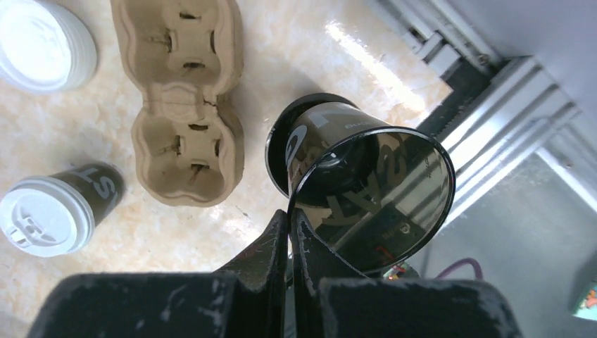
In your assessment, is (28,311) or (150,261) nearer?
(150,261)

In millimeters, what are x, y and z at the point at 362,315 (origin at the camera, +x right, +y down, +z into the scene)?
(6, 15, 31)

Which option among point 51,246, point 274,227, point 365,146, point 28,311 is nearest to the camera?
point 274,227

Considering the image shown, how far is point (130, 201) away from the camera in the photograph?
0.412 m

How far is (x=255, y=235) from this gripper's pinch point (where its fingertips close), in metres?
0.287

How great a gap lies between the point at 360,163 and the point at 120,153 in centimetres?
32.2

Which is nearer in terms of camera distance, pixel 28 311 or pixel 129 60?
pixel 129 60

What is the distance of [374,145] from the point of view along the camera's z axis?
0.218 meters

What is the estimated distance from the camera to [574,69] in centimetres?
29.4

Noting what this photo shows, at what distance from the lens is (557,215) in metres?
0.385

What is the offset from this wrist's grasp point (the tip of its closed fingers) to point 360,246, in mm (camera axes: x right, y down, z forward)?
(40, 24, 32)

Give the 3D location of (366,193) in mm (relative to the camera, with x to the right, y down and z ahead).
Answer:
(46, 15, 206)

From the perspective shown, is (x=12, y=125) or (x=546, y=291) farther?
(x=546, y=291)

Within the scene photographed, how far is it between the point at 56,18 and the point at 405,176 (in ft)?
1.199

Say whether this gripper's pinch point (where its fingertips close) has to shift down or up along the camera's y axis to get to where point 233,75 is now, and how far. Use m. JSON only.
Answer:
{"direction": "up", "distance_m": 0.108}

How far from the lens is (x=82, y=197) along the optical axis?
313 mm

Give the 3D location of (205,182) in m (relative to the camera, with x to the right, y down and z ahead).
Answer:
(-0.102, 0.012, 0.330)

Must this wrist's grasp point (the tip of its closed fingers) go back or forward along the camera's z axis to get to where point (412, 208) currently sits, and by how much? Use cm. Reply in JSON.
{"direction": "forward", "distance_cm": 2.7}

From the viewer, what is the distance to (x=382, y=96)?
0.350 meters

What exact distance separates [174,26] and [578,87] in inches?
16.50

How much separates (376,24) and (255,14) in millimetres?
131

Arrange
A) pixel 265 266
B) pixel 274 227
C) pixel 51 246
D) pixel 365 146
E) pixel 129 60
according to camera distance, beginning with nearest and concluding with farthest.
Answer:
pixel 265 266 → pixel 274 227 → pixel 365 146 → pixel 129 60 → pixel 51 246

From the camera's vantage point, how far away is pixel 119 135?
0.380m

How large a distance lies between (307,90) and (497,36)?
22.4 centimetres

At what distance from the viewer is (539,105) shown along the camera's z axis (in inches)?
13.49

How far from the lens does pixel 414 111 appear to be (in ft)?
1.160

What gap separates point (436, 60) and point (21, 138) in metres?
0.525
